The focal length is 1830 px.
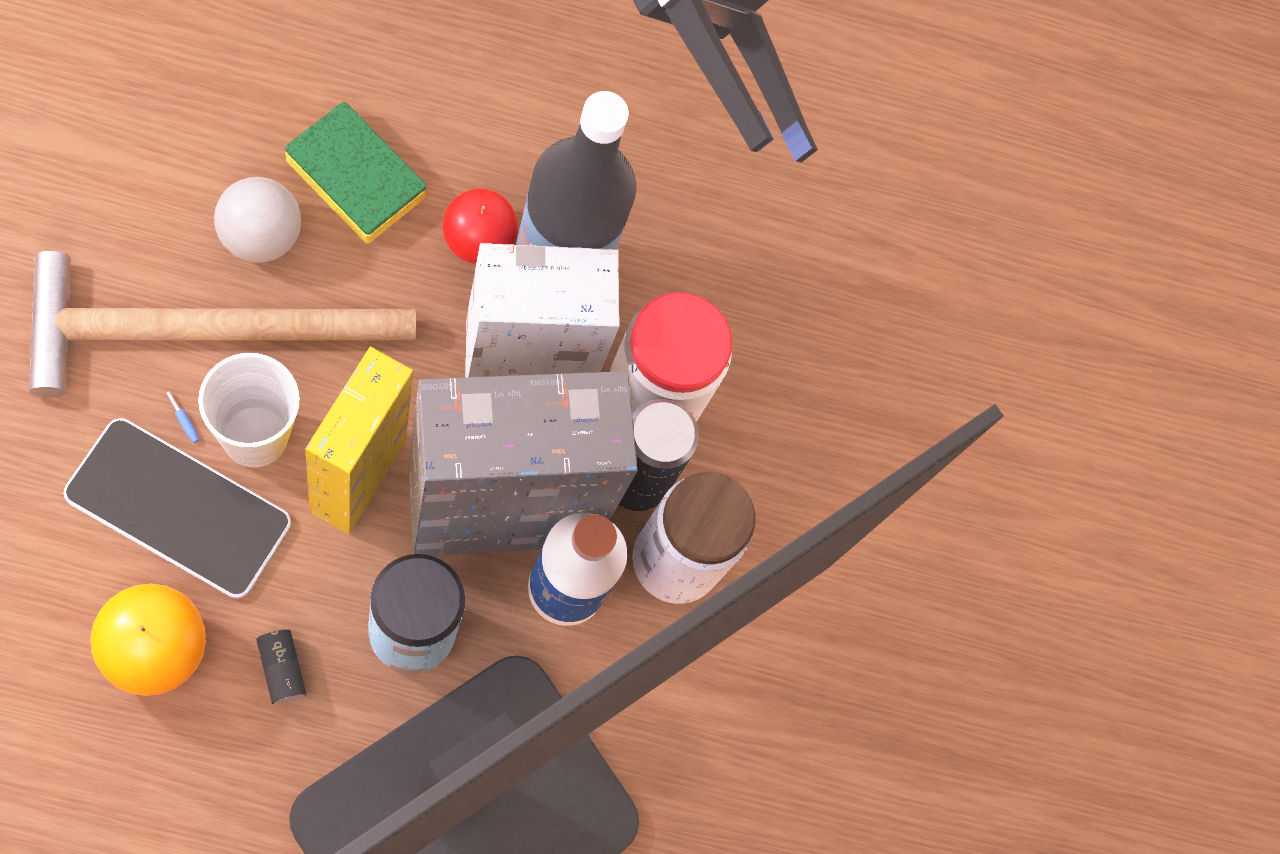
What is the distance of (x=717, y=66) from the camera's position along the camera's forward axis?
1169 millimetres

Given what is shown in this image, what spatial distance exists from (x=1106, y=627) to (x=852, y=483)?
236mm

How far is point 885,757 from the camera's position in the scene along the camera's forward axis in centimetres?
141.9

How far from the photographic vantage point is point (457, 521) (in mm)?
1311

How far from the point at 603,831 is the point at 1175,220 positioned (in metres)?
0.731

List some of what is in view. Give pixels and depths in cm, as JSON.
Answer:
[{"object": "cup", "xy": [250, 407], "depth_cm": 141.7}, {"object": "can", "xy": [415, 613], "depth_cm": 127.2}]

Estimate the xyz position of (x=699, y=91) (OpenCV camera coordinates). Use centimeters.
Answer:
(5.1, -28.7, 156.3)

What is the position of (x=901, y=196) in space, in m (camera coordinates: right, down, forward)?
(0.224, -0.197, 1.563)

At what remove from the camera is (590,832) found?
1358mm

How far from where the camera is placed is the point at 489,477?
3.950ft

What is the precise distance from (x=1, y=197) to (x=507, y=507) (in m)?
0.499

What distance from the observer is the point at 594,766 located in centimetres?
137.2

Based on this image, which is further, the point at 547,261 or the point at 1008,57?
the point at 1008,57

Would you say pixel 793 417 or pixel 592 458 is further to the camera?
pixel 793 417

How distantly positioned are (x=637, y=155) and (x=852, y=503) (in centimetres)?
67.0

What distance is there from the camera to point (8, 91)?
1467mm

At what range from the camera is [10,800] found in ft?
4.302

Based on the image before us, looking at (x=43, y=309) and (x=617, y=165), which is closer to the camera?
(x=617, y=165)
